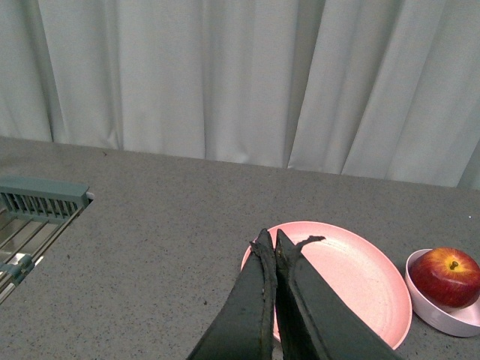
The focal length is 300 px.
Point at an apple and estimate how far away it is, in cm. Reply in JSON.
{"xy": [444, 274], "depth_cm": 38.1}
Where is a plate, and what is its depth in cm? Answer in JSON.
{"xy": [357, 270], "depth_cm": 45.9}
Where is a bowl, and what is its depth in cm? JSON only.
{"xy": [460, 322], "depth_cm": 35.8}
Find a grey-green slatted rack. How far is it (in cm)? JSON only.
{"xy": [37, 206], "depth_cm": 62.9}
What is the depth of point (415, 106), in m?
0.61
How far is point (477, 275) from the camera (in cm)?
37.5
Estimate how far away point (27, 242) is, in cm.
55.4
